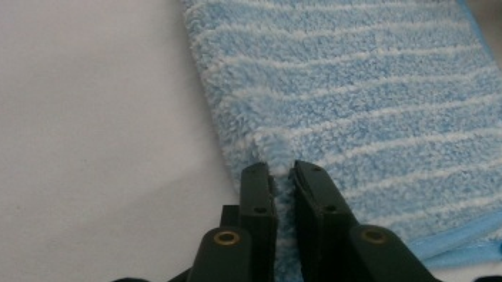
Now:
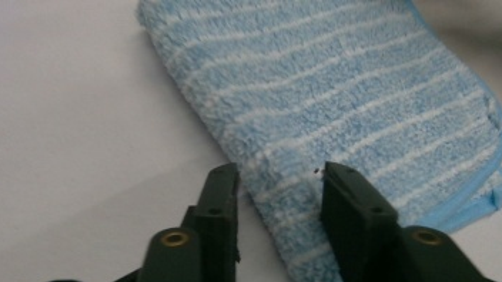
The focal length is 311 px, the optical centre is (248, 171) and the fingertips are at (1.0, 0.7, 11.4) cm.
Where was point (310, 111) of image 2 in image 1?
[318, 102]
